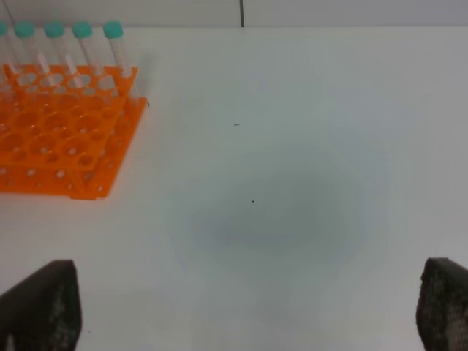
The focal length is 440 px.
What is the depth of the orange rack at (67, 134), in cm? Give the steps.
Actual span ≈ 14.2 cm
Edge pixels: (71, 197), (73, 76)
Apparent span = √((73 - 71)² + (197 - 76)²) = 121 px
Distance = focal length · actual span / apparent span = 440 · 14.2 / 121 = 51.6 cm
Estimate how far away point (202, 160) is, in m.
0.512
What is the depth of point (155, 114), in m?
0.569
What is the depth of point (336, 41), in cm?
64.5
